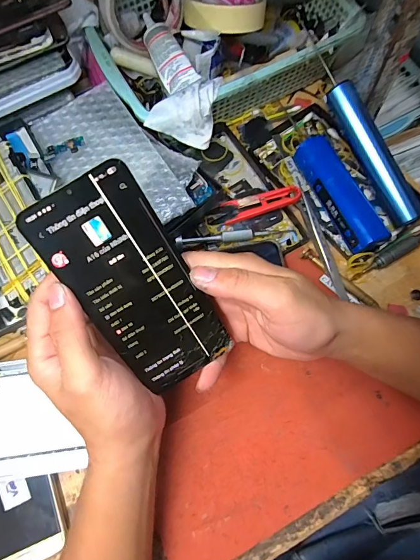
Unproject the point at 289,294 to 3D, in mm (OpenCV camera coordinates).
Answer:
(52, 10, 239)

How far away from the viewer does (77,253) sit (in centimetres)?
23.1

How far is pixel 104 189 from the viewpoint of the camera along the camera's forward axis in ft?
0.734

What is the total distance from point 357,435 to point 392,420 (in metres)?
0.033

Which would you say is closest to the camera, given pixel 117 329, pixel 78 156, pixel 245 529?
pixel 117 329

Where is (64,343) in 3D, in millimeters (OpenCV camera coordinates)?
(-89, 38, 221)

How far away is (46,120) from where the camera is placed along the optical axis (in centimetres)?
37.2

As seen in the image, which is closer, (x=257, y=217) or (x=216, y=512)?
(x=216, y=512)

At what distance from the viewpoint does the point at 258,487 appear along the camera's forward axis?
0.306 m

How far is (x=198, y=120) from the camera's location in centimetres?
36.5

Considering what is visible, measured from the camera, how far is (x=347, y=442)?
0.315 m

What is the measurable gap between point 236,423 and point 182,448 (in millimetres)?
53

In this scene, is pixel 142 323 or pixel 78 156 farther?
pixel 78 156

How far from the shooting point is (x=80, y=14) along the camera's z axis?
14.99 inches

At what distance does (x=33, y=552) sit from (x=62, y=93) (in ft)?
1.434

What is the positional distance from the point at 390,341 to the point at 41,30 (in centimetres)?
40.7

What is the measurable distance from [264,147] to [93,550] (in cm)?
40.5

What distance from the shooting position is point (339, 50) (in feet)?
1.296

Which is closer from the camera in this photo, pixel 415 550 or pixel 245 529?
pixel 245 529

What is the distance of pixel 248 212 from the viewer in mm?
387

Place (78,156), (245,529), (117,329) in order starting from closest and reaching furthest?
(117,329) → (245,529) → (78,156)

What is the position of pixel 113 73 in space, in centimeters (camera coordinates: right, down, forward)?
(-9.8, -20.9, 37.6)

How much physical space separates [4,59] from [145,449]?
36.7 cm
